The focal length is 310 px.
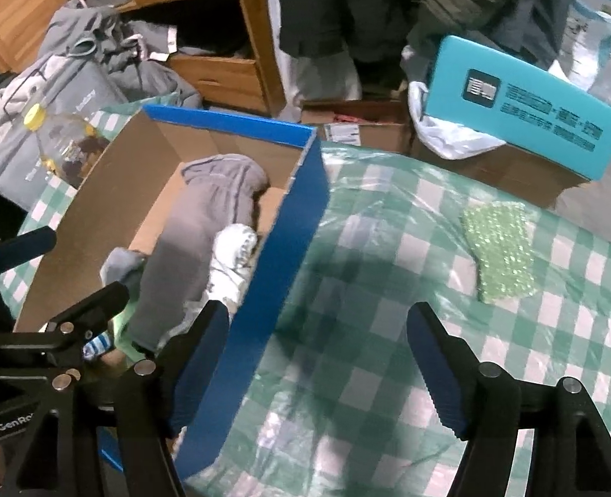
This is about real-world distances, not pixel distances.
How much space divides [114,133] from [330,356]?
49.2 centimetres

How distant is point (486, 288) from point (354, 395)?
0.532 feet

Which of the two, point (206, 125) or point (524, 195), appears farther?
point (524, 195)

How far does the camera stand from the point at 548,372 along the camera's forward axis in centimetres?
23.6

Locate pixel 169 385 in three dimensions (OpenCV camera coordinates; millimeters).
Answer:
(-37, 37, 72)

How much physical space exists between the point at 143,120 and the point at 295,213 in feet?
0.75

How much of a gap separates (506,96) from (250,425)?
1.703ft

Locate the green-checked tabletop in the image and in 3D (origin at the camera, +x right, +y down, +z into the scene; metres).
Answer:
(556,356), at (0.271, 0.124, 0.239)

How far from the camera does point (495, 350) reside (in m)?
0.26

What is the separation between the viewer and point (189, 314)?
9.45 inches

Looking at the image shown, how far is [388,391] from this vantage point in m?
0.25

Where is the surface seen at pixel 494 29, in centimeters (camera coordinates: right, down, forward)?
(28.1, -32.2, 30.9)

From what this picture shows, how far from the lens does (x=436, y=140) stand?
0.43 m

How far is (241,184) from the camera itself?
1.009ft

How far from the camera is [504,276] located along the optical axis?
0.870 feet

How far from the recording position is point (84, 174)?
0.30 metres

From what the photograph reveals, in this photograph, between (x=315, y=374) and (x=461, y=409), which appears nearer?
(x=461, y=409)

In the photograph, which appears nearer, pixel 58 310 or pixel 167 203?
pixel 58 310
